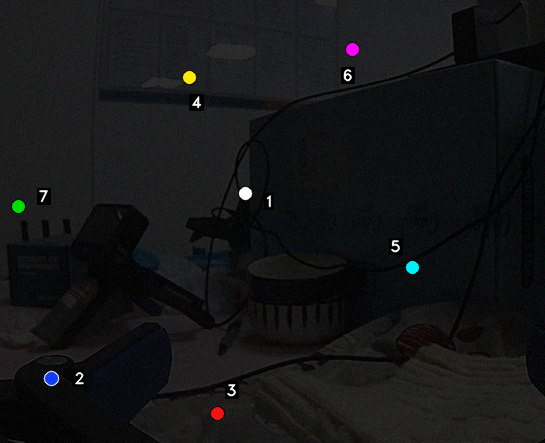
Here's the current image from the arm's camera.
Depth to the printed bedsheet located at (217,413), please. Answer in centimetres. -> 34.0 cm.
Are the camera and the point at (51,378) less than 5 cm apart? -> No.
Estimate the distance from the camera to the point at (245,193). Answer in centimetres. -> 82.1 cm.
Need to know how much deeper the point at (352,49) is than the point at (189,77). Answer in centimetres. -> 42.5 cm.
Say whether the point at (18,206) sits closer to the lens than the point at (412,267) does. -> No.
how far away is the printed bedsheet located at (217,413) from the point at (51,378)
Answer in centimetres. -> 26.4 cm.
